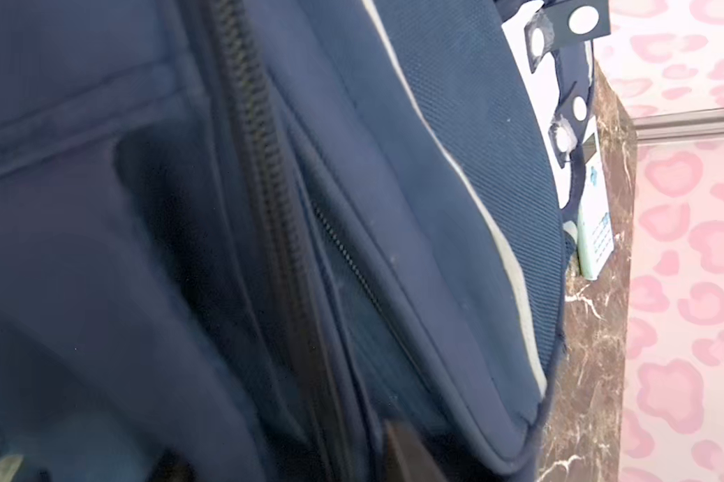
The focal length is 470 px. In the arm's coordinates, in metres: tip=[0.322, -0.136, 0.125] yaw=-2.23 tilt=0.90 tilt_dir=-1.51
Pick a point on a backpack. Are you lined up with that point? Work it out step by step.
Backpack: pixel (204, 107)
Where the gripper would land if it went straight down: (294, 445)
Gap right in the image ≈ -0.030 m
Gap up in the image ≈ 0.059 m
Image right, in the arm's axes = (cos(yaw), sin(yaw)) = (cos(-2.23), sin(-2.23)) = (-0.612, -0.790)
Image up, in the arm's axes = (-sin(yaw), cos(yaw)) = (0.790, -0.612)
Move = gap right × image right + gap up × image up = -0.030 × (-0.612, -0.790) + 0.059 × (0.790, -0.612) = (0.065, -0.012) m
Goal = tip + move = (0.322, -0.136) + (0.065, -0.012) = (0.387, -0.148) m
Length of the move = √(0.065² + (-0.012)²) = 0.066 m
Lined up (within 0.02 m)? 0.066 ≥ 0.02, so no
